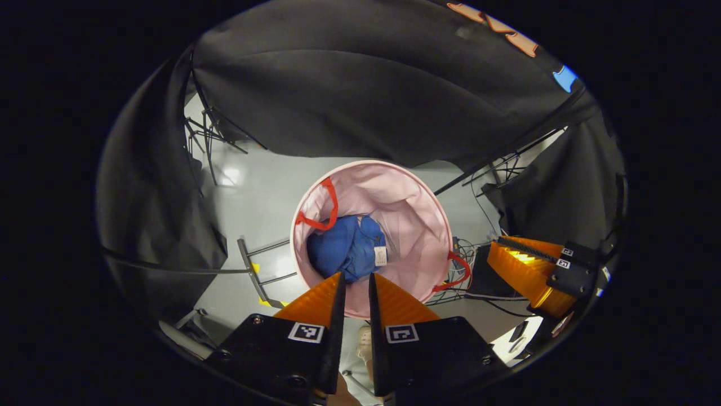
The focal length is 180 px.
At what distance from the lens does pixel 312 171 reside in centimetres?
70.8

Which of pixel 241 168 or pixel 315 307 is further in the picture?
pixel 241 168

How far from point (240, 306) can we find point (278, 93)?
867 millimetres

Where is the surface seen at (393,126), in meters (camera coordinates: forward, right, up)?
(0.550, 0.109, 0.314)

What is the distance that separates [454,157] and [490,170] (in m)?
0.52

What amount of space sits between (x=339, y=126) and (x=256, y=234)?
543 mm

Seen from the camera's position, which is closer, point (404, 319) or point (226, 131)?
point (404, 319)

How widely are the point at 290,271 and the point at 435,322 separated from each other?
0.62m

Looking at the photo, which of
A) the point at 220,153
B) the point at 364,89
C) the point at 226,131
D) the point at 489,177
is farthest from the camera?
the point at 489,177

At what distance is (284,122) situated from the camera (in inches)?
20.42

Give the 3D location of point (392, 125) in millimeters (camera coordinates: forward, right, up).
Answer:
(548, 105, 315)

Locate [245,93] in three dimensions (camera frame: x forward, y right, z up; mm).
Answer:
(375, -370, 412)

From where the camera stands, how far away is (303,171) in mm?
700

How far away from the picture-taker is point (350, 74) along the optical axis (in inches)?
13.80

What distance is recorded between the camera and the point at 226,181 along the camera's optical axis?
0.62 meters

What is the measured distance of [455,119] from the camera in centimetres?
47.8

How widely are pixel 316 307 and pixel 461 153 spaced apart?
0.78m

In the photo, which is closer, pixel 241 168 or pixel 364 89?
pixel 364 89

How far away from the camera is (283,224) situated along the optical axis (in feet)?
2.07

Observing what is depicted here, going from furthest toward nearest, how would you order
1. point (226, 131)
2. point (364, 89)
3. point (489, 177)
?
point (489, 177)
point (226, 131)
point (364, 89)

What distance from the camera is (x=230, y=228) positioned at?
57.9 centimetres

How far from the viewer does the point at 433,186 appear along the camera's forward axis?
0.81 meters

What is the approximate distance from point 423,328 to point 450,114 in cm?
62.5
